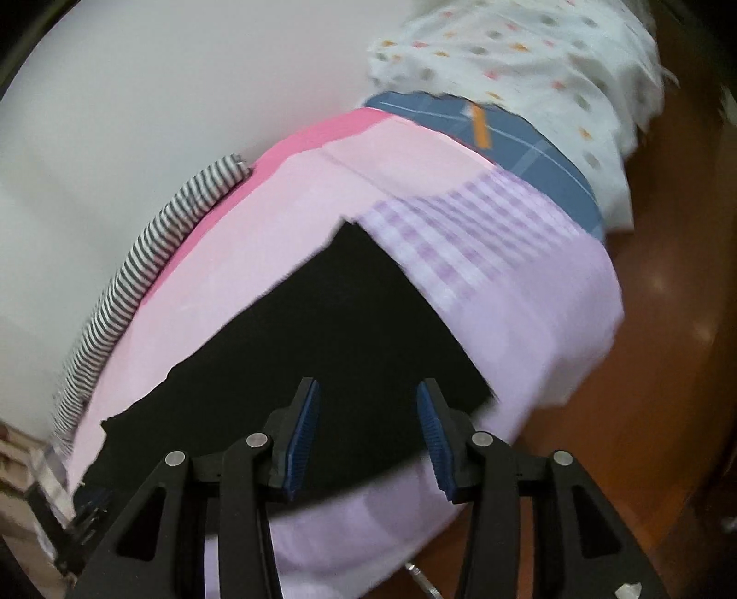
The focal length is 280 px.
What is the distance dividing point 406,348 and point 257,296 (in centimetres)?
17.2

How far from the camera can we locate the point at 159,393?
10.98 inches

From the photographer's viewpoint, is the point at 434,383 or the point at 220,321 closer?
the point at 434,383

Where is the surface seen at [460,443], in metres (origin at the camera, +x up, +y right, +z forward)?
(-0.039, 0.029, 0.076)

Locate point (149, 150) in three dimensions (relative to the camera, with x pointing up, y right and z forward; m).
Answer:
(0.340, -0.458, 0.389)

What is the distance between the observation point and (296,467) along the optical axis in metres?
0.072

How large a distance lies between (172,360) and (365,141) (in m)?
0.422

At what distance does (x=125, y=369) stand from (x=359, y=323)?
1.557ft

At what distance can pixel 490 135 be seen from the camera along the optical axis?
0.306 m

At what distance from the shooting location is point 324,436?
0.561ft

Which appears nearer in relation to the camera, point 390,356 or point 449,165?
point 390,356

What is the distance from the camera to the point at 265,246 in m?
0.311

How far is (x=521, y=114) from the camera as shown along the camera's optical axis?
28.8 centimetres

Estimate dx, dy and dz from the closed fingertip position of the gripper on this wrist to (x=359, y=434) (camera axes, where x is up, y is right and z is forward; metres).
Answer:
(-0.039, -0.005, 0.034)

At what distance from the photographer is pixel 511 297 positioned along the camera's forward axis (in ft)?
0.546

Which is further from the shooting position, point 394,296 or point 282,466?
point 394,296

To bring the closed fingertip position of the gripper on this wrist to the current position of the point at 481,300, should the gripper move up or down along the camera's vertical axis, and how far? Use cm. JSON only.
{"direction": "up", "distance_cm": 4.4}

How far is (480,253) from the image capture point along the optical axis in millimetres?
194

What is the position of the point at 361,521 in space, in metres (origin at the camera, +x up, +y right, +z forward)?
(-0.129, -0.003, 0.140)

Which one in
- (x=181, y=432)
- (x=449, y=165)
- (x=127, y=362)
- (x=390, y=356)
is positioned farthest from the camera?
(x=127, y=362)

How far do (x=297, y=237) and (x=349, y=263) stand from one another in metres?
0.099

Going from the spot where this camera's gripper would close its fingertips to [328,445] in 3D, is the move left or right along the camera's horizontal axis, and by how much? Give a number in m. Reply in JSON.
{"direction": "left", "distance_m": 0.025}

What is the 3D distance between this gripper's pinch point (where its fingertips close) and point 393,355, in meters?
0.052

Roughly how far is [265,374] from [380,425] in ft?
0.349

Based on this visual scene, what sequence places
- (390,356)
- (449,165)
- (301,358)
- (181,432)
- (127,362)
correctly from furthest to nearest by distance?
(127,362), (449,165), (181,432), (301,358), (390,356)

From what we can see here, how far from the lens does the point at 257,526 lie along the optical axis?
44mm

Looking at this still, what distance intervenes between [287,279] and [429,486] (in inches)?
8.12
